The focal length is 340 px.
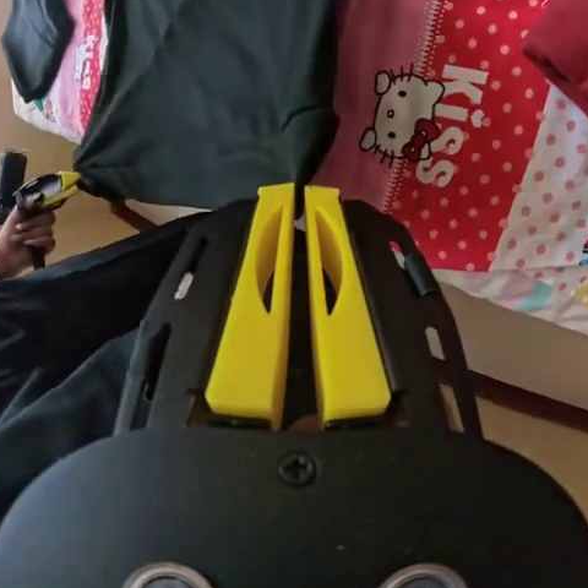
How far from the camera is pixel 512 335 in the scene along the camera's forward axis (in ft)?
3.025

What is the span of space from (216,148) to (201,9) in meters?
0.162

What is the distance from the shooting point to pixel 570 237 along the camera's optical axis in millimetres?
223

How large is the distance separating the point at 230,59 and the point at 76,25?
47.3 cm

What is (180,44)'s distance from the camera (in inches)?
12.20

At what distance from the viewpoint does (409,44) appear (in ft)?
0.716

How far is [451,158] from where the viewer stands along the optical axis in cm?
24.5

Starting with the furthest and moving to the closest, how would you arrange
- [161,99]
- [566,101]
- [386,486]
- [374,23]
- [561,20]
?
[161,99] > [374,23] > [566,101] > [561,20] > [386,486]

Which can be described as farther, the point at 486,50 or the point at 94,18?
the point at 94,18

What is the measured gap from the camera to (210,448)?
0.180ft

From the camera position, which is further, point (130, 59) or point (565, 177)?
point (130, 59)

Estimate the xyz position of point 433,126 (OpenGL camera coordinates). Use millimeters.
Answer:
(115, 131, -241)

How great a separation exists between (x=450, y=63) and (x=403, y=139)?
0.247ft

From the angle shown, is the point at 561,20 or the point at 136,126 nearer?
the point at 561,20

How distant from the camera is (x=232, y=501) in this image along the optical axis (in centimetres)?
5.0

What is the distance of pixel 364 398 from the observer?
0.067 metres

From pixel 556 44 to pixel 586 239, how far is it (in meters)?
0.156

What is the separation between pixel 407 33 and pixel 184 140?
10.90 inches

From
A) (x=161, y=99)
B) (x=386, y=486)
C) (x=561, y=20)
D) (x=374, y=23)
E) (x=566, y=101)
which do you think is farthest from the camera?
(x=161, y=99)

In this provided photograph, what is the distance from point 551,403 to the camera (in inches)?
37.69

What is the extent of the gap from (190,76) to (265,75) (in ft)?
0.357

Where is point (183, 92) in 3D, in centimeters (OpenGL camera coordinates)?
(-13.3, 22.8, -33.9)

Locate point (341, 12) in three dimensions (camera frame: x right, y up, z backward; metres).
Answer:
(0.043, 0.245, -0.232)
